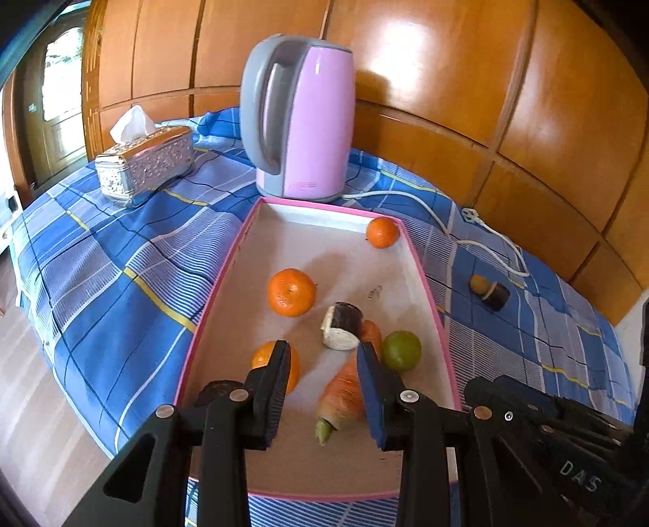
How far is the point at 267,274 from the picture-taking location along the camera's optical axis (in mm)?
241

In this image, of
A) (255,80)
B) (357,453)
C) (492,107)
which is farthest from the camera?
(492,107)

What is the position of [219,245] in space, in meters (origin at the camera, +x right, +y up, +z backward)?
(-0.114, 0.041, -0.259)

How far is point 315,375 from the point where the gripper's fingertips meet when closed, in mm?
59

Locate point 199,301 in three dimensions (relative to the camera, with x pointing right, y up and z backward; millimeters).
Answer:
(-108, -17, -201)

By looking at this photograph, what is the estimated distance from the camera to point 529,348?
24.0 centimetres

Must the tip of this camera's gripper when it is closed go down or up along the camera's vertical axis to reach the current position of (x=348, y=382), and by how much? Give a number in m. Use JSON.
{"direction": "down", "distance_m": 0.029}

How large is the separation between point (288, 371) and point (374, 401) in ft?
0.138

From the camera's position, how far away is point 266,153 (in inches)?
10.38

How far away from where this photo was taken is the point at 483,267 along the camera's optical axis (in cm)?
31.3

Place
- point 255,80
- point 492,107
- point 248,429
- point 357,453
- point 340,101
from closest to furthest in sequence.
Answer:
point 248,429 → point 357,453 → point 255,80 → point 340,101 → point 492,107

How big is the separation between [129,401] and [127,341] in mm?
54

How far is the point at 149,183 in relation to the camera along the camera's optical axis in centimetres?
31.5

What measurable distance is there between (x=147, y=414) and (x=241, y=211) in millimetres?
267

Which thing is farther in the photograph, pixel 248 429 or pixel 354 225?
pixel 354 225

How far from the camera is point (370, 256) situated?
286mm

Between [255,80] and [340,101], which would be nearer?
[255,80]

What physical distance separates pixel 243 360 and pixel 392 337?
0.113m

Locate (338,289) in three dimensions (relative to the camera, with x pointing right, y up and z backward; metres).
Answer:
(0.016, -0.006, -0.244)

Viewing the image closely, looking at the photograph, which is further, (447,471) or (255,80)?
(255,80)

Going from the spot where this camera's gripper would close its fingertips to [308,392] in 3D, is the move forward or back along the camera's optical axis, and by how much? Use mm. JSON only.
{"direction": "forward", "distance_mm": 37}

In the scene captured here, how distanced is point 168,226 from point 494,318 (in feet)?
1.461

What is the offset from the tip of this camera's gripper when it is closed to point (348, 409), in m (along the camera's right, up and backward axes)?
(0.016, -0.041, -0.003)

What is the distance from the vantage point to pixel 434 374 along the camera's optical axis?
0.180 meters

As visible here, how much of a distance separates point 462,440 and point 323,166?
331 millimetres

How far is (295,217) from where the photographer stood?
307mm

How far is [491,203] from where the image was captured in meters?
0.421
